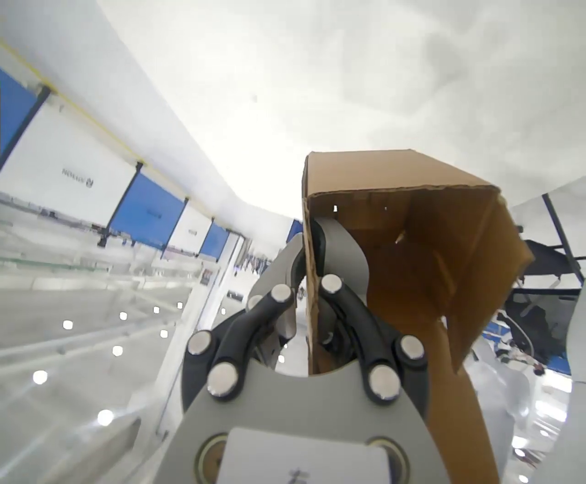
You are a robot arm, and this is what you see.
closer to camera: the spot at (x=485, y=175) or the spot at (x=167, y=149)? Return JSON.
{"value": "spot at (x=485, y=175)"}
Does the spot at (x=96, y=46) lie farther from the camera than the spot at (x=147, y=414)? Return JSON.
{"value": false}
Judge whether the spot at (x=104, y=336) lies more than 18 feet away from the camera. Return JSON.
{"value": false}
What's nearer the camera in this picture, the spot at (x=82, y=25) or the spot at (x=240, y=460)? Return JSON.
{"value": "spot at (x=240, y=460)"}
